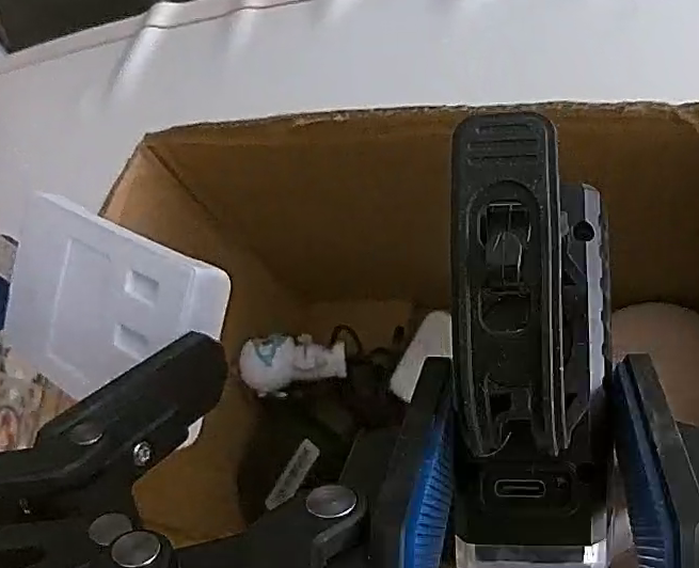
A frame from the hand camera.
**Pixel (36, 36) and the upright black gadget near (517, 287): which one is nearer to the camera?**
upright black gadget near (517, 287)

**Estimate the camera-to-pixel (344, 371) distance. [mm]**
301

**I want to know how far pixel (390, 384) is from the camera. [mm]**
295

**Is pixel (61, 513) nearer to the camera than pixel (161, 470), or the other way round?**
pixel (61, 513)

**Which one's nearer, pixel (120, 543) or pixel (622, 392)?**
pixel (120, 543)

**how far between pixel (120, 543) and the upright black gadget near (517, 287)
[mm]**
65

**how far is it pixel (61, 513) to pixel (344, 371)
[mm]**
202

